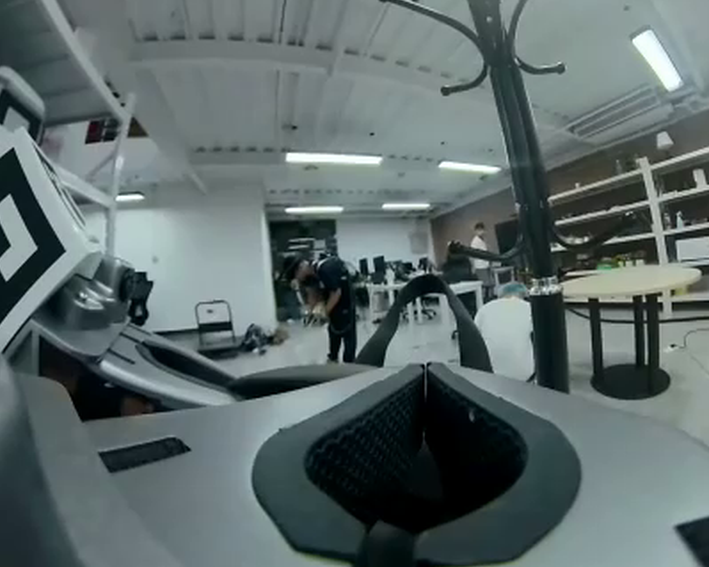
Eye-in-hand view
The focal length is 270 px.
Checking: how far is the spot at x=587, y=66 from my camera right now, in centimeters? Somewhere near 144.2 cm.
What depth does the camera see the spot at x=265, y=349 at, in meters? Approximately 4.090 m.
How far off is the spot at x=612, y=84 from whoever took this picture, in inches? It's 61.5 in away.
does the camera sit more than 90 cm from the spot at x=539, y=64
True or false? true
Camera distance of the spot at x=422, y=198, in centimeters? 473.0 cm from the camera.
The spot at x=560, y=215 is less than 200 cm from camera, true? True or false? false
